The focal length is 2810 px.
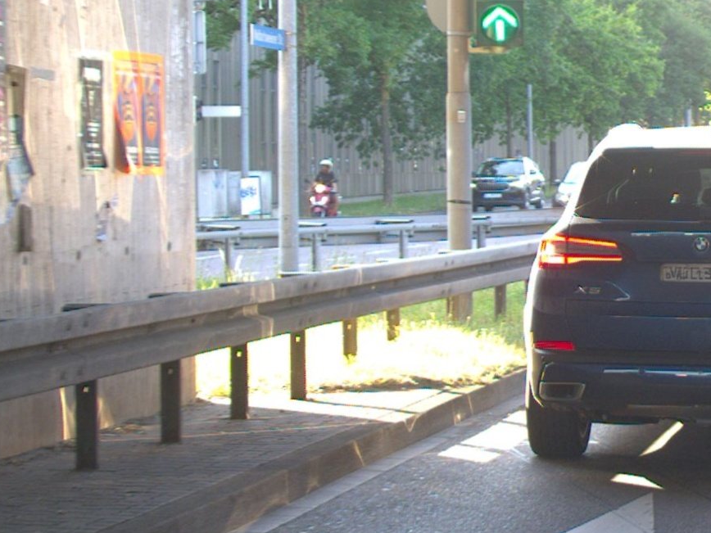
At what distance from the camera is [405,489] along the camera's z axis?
13.4 metres

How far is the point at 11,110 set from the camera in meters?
13.1

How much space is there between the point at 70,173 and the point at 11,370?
11.0 ft

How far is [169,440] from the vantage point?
47.2ft

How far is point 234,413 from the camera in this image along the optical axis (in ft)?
52.4

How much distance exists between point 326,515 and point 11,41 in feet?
8.69

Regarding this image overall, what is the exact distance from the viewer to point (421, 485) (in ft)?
44.6

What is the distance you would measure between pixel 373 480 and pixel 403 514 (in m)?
1.26

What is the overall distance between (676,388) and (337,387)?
420cm

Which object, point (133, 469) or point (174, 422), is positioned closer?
point (133, 469)

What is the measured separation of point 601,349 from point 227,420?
271 centimetres

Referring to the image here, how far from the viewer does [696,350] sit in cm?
1340

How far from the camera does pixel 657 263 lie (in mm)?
13471

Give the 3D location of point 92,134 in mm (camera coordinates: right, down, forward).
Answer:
(-1324, -660, 14222)

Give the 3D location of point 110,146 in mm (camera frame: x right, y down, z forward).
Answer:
(-1264, -622, 14627)

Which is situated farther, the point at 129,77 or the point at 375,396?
the point at 375,396

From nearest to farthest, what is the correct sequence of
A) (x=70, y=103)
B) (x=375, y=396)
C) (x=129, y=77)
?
(x=70, y=103) < (x=129, y=77) < (x=375, y=396)

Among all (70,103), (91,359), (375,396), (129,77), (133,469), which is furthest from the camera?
(375,396)

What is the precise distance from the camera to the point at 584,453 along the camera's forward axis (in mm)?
14242

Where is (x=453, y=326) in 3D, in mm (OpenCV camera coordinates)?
(771, 466, 22060)

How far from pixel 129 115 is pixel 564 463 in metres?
2.96

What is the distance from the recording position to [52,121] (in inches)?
534

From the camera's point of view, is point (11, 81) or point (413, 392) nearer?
point (11, 81)
